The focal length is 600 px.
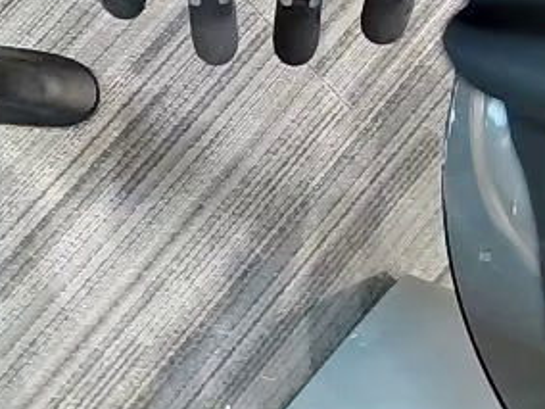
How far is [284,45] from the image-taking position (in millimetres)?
198

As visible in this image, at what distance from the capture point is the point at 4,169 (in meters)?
0.525

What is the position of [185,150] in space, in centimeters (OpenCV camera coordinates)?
(-8.1, -5.1, 56.2)

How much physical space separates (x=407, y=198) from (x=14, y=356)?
40.6 centimetres

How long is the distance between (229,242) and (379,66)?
23.4 cm

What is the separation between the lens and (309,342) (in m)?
0.610

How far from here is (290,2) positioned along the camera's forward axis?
0.567ft

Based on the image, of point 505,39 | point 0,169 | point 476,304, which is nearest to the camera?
point 505,39

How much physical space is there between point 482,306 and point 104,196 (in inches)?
13.34

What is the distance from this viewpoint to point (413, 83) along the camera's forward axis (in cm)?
61.5

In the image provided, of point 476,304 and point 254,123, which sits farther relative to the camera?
point 254,123

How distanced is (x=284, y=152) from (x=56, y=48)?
228 mm

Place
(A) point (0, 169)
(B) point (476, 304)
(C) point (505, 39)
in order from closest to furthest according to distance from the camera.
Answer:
(C) point (505, 39) < (B) point (476, 304) < (A) point (0, 169)

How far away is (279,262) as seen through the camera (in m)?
0.597

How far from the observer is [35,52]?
50.6cm

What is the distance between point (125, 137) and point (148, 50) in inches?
3.22

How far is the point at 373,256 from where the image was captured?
0.621 m

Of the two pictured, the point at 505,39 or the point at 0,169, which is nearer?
the point at 505,39

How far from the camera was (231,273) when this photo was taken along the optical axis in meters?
0.585

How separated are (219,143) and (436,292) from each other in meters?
0.245

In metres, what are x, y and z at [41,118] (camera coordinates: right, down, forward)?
(-0.197, -0.074, 0.512)

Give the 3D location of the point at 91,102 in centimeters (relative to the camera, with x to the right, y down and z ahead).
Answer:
(-15.9, -9.0, 52.8)

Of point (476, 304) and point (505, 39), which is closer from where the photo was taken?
point (505, 39)
